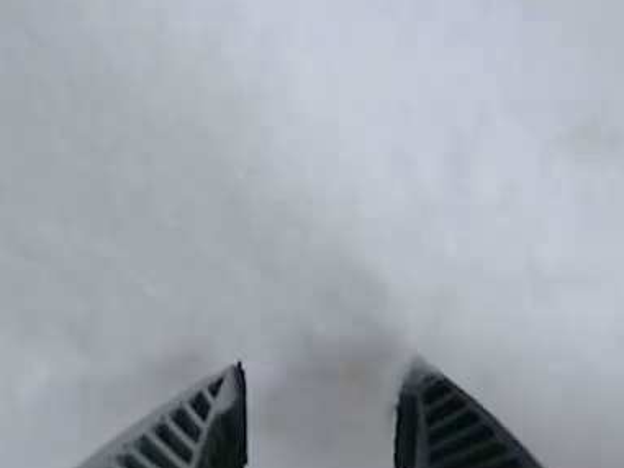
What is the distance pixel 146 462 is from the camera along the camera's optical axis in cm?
9.7

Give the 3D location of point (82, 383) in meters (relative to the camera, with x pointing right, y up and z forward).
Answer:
(-0.037, -0.024, 0.118)

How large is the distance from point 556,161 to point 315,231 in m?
0.04

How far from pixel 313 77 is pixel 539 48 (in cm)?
3.4

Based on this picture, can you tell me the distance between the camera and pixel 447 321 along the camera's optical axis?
0.12m

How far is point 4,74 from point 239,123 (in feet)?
0.12

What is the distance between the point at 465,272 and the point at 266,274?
3.2 centimetres

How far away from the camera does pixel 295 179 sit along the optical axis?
11.5 cm

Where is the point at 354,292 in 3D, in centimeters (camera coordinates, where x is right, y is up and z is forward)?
(0.7, -0.9, 12.0)

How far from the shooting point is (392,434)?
4.96 inches

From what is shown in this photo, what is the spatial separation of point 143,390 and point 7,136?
0.04m

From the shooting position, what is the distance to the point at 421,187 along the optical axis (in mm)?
117

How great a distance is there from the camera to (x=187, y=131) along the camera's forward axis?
11.2 cm

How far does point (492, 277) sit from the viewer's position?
0.12 meters

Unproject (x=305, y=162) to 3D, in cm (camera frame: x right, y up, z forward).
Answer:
(-0.1, 1.1, 11.5)

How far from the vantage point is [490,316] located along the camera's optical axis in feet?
0.40

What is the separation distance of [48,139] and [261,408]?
5.5 centimetres

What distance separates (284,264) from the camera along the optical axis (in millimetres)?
118
